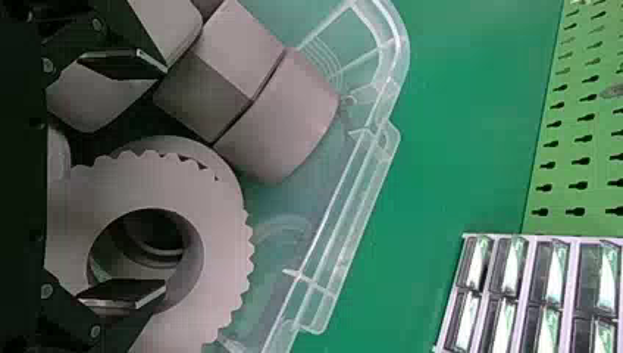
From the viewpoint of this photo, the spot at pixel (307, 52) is 262 millimeters away.
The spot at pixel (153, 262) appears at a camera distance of 197 millimeters.
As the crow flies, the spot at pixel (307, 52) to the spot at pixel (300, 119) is 81 millimeters.
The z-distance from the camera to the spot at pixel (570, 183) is 536 millimeters.
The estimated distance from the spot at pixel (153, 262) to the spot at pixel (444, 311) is 375 millimeters.
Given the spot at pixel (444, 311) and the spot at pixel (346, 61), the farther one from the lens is the spot at pixel (444, 311).
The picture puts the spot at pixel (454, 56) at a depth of 505 millimeters.
